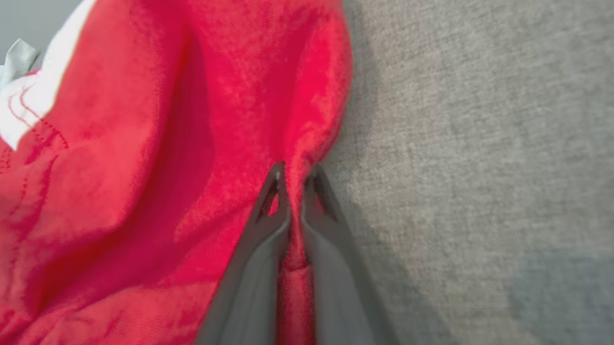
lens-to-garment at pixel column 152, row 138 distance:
0.09 meters.
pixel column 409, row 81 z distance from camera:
0.10 meters.
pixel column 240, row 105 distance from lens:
0.10 meters.
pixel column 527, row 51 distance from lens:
0.08 meters.
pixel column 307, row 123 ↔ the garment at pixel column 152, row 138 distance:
0.04 meters.
